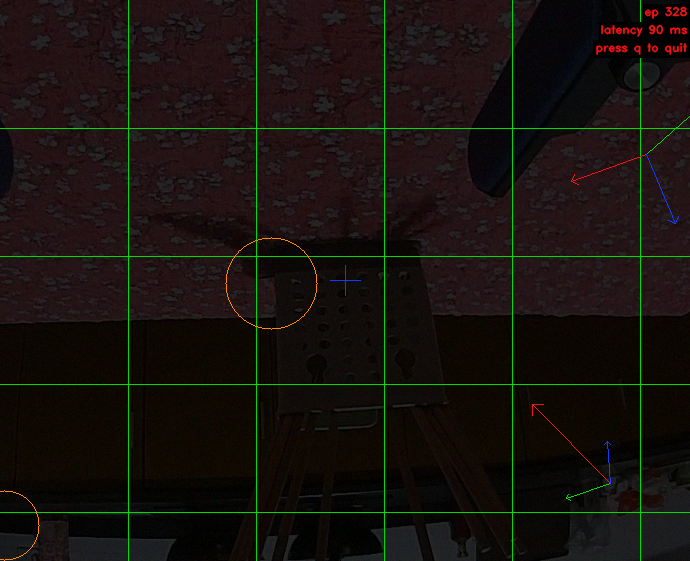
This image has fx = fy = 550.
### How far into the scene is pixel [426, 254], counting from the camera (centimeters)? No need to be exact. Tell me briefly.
The z-distance from the camera to pixel [426, 254] is 49 centimeters.

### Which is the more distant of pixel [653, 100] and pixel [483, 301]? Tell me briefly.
Between pixel [653, 100] and pixel [483, 301], the one lying at greater depth is pixel [483, 301].

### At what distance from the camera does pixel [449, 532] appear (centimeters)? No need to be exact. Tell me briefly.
Seen from the camera, pixel [449, 532] lies at a depth of 195 centimeters.

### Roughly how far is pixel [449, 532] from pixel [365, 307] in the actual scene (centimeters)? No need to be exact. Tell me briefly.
distance from pixel [449, 532] to pixel [365, 307] is roughly 182 centimeters

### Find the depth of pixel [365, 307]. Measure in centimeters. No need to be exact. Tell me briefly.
Looking through the camera, pixel [365, 307] is about 44 centimeters away.

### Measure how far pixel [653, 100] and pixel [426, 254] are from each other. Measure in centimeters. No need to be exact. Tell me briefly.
The distance from pixel [653, 100] to pixel [426, 254] is 25 centimeters.

